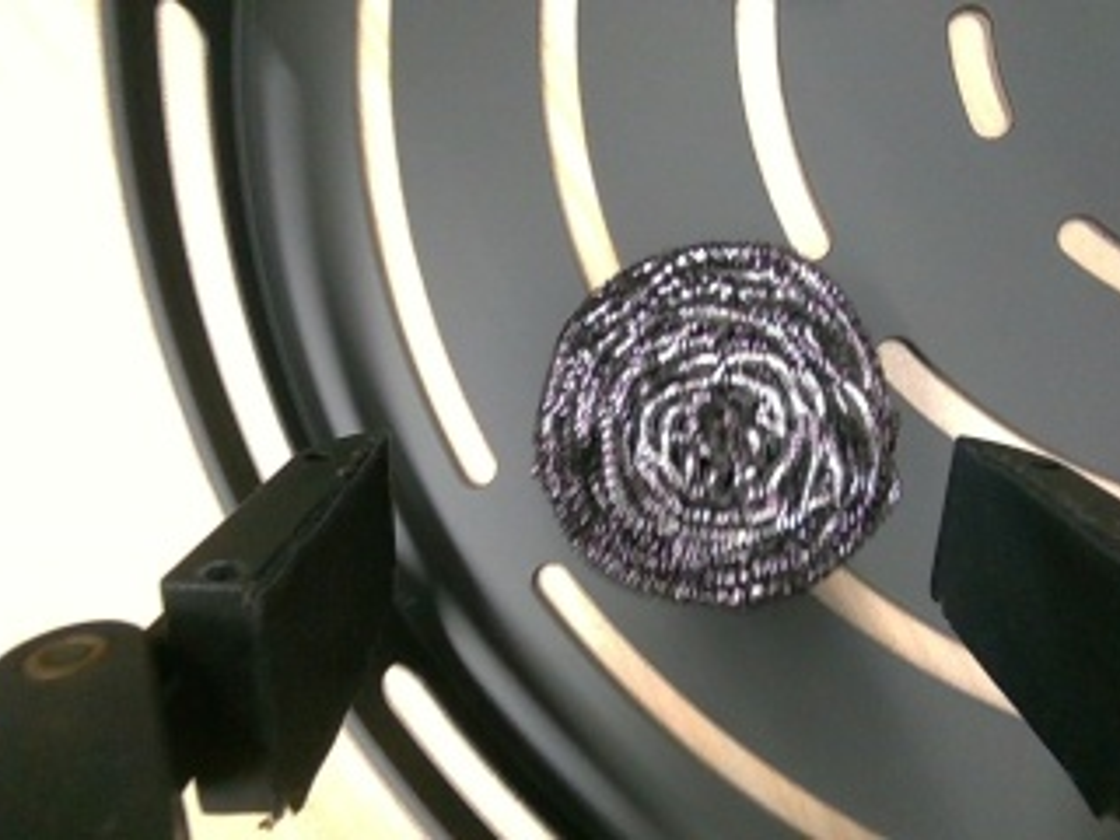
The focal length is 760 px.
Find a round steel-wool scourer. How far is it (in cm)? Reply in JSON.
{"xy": [719, 428], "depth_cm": 11.5}
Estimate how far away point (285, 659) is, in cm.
6.9
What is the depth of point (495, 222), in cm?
15.9
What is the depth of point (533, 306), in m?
0.158
